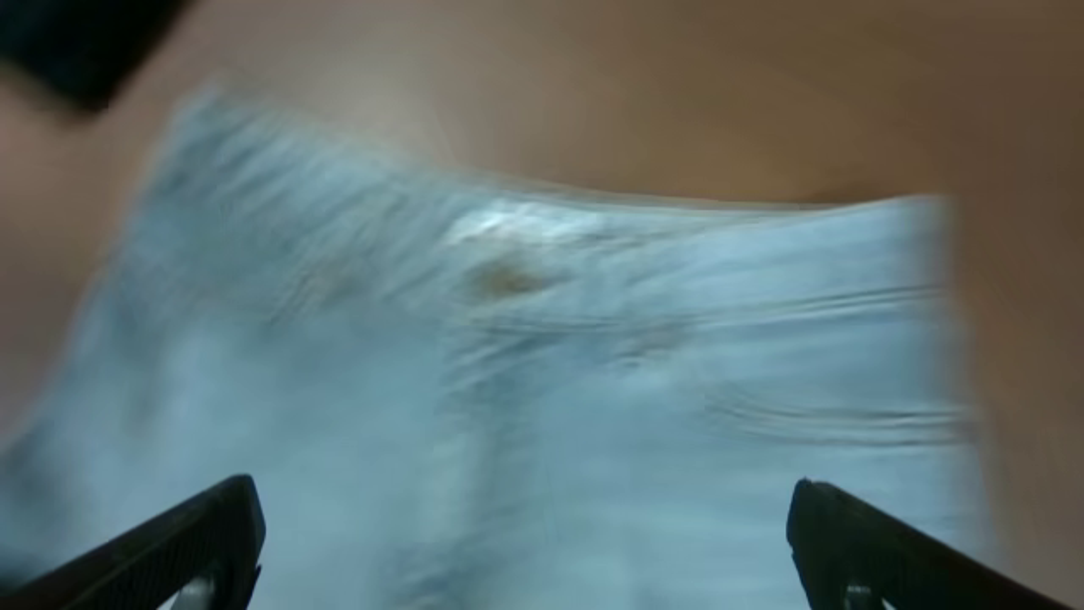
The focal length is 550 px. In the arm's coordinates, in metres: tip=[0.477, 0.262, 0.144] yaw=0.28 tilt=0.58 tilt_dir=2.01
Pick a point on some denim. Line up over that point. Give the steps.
Denim: at (525, 380)
Spot straight below the gripper: (574, 431)
Offset right in the image ~ -0.022 m
Offset up in the image ~ 0.023 m
Image right, in the arm's axes = (cos(yaw), sin(yaw)) = (cos(0.28), sin(0.28)) = (0.961, 0.276)
Image up, in the arm's axes = (-sin(yaw), cos(yaw)) = (-0.276, 0.961)
Move = offset right * image right + offset up * image up = -0.022 * (0.961, 0.276) + 0.023 * (-0.276, 0.961) = (-0.027, 0.016) m
Goal = tip + move = (0.477, 0.262) + (-0.027, 0.016) = (0.450, 0.278) m
Distance to move = sqrt((-0.027)**2 + 0.016**2) = 0.031 m
Lined up before moving (within 0.02 m)? 0.031 >= 0.02, so no
